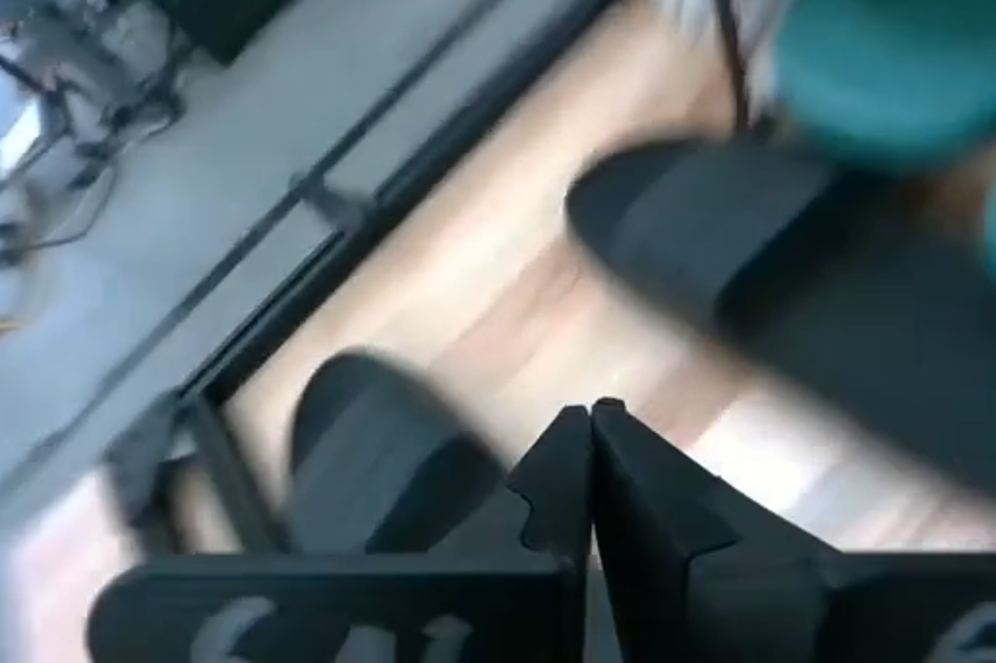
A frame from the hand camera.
With the black slide @ (755, 238) as reference, answer right or left: where is the teal slide @ (921, 53) in the image?
right
Would the gripper's fingertips be short of the black slide @ (755, 238) after a 4 inches push forward?
Yep.
Which vertical direction in the frame moves the gripper away from the teal slide @ (921, 53)?
down
quick one: in the image, would the teal slide @ (921, 53) go down or up to get to the black slide @ (755, 238)?
down
